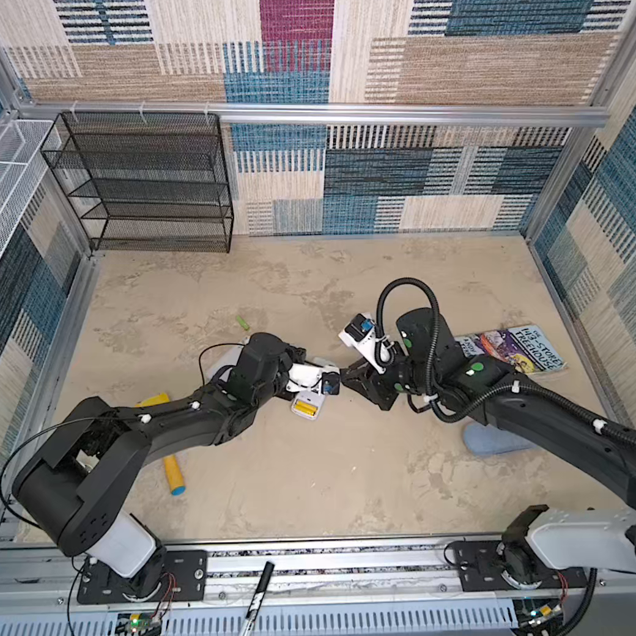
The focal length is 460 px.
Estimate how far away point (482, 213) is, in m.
1.235
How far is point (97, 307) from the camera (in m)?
1.104
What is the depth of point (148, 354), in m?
1.020
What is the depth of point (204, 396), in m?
0.646
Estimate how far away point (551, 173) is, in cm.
113.2
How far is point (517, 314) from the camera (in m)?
1.079
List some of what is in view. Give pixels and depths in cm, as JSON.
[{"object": "black wire shelf rack", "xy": [134, 181], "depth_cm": 113.0}]
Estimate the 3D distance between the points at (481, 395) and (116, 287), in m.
0.890
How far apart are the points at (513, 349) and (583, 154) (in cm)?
47.8
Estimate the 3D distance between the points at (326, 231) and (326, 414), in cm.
52.7
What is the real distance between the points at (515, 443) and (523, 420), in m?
0.365
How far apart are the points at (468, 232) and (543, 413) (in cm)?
83.9
